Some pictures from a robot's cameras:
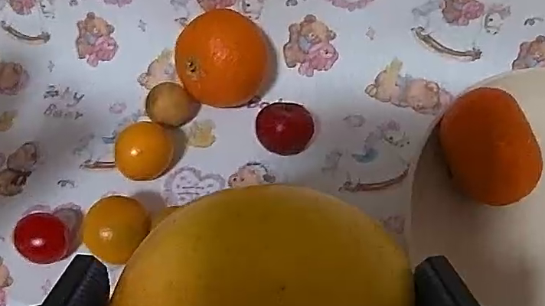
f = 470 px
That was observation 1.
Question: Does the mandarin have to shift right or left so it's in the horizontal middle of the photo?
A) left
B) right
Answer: A

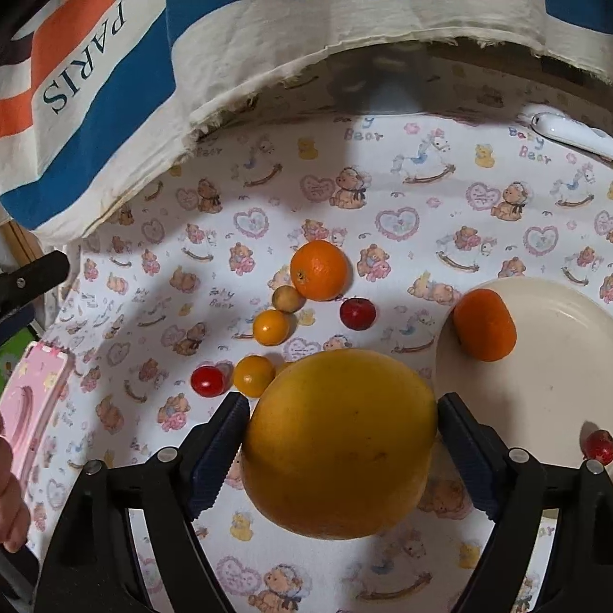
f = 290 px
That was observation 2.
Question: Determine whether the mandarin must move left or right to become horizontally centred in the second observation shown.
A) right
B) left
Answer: B

